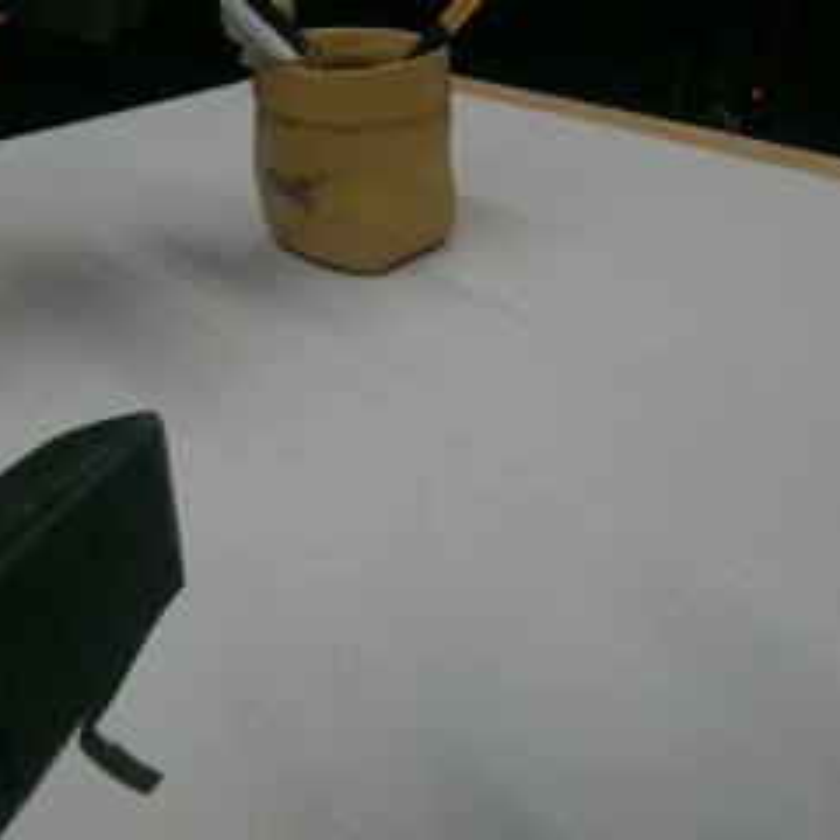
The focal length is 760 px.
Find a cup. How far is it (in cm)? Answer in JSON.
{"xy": [358, 148], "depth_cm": 27.4}
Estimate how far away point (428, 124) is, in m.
0.283
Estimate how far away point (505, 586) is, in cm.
17.7
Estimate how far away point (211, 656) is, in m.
0.162
